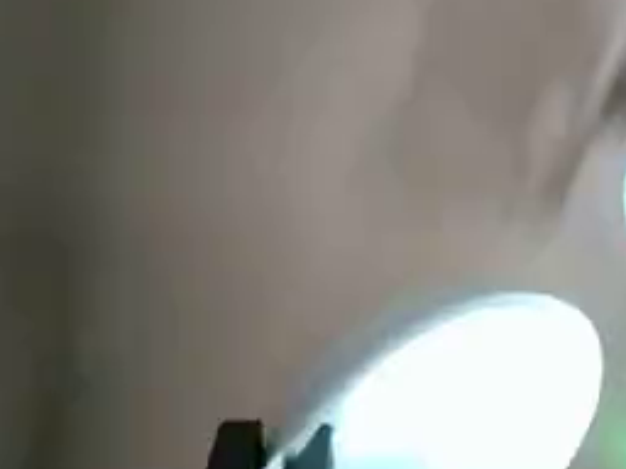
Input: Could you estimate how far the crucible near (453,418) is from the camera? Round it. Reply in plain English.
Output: Around 17 cm.
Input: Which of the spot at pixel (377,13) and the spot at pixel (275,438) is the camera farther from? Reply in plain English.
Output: The spot at pixel (377,13) is deeper.
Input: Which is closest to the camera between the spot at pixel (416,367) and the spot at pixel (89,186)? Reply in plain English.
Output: The nearer one is the spot at pixel (416,367).
